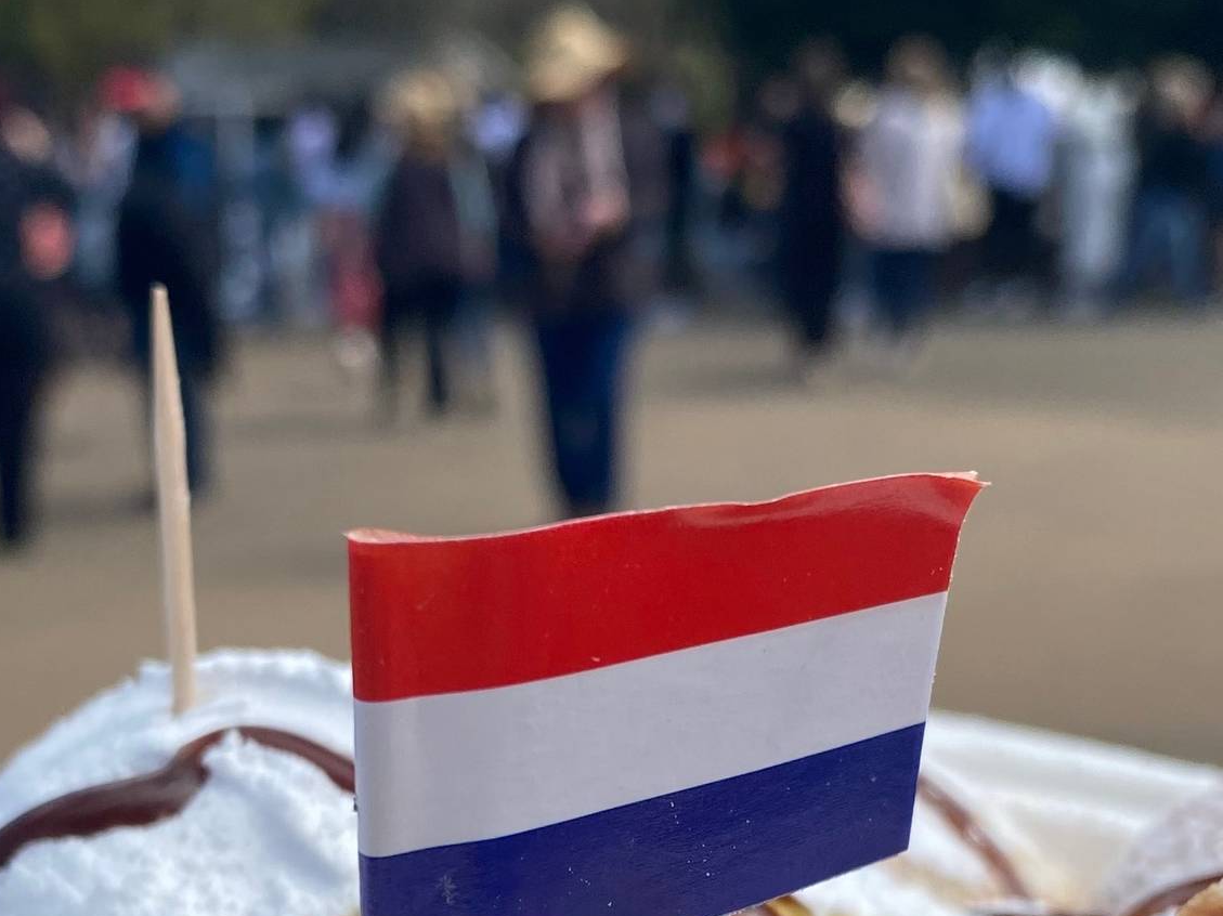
### Could you figure out which of the dutch flag toothpick located at [635, 718] and the wooden toothpick located at [170, 496] is farther away?
The wooden toothpick.

### What would you say the width of the wooden toothpick located at [170, 496] is?
0.1 inches.

### How far is it from the dutch flag toothpick located at [635, 718] over to the wooden toothpick located at [170, 496]?
2.5 inches.

